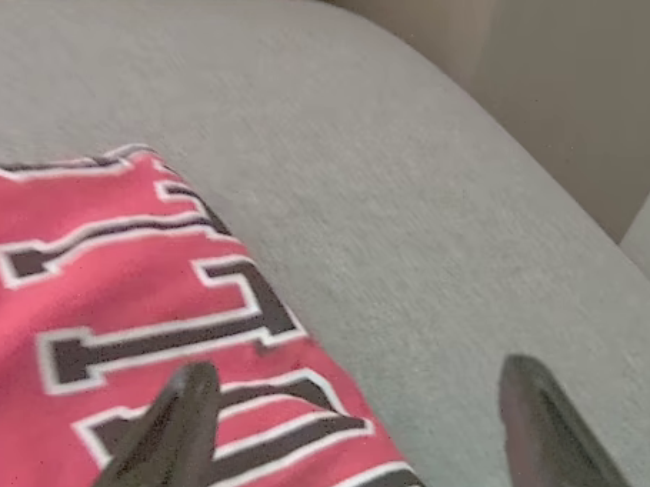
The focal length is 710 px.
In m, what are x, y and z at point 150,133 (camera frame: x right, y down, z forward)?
(-0.064, -0.040, 0.268)

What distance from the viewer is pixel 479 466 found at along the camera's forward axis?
0.575 feet

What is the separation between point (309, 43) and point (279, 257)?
16.8 cm

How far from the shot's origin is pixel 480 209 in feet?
0.881

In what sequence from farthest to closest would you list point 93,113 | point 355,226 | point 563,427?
point 93,113
point 355,226
point 563,427

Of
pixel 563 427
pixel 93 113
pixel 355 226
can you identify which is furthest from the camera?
pixel 93 113

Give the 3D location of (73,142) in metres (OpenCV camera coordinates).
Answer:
(-0.088, -0.035, 0.255)

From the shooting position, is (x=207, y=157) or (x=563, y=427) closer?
(x=563, y=427)

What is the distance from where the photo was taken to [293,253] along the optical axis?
229 millimetres

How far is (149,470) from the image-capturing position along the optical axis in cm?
8.6

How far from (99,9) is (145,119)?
10.8 cm

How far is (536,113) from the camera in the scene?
0.455 m

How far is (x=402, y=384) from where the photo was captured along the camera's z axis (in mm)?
192

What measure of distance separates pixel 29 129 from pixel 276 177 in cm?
8.9

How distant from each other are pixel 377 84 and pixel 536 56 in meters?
0.136

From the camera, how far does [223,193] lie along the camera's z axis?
24.8cm

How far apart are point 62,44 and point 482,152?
0.185 m

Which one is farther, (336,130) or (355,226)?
(336,130)

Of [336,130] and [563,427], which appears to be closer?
[563,427]

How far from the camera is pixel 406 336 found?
0.208 metres

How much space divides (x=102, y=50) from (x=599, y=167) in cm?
36.3

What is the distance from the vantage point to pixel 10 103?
271 mm

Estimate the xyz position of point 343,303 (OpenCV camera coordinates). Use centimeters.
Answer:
(0.6, 1.9, 21.5)
